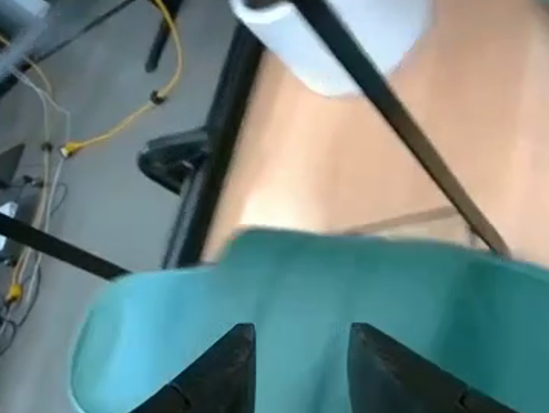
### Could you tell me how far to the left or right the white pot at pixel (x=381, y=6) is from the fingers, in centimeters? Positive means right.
5.6

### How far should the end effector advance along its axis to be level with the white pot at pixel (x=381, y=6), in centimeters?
20.7

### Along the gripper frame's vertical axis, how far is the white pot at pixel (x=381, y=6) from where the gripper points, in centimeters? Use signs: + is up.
9.4

